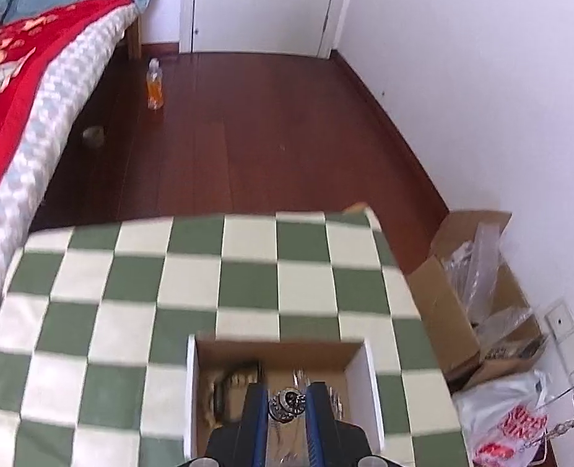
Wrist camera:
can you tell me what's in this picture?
a gripper is over an open box on a checkered table, with a bed, a dark reddish floor, a white wall and a cardboard box of packaging around it.
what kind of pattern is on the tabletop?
green and white checks
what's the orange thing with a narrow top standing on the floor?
a bottle
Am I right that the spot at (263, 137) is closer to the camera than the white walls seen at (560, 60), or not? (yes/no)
no
